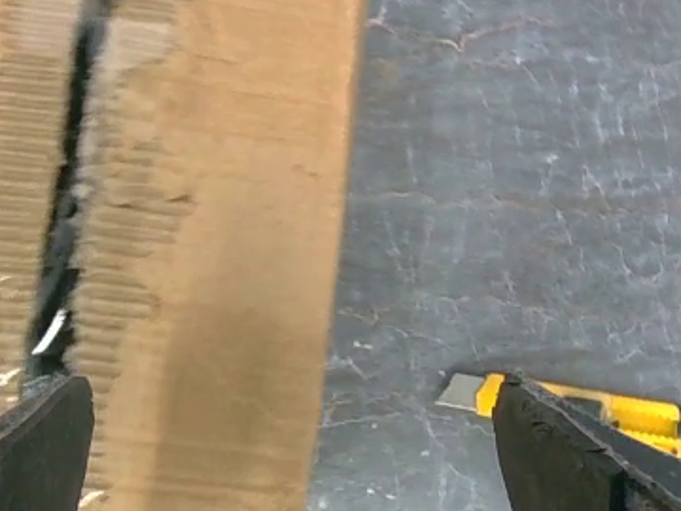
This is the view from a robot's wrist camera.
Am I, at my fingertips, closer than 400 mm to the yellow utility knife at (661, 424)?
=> Yes
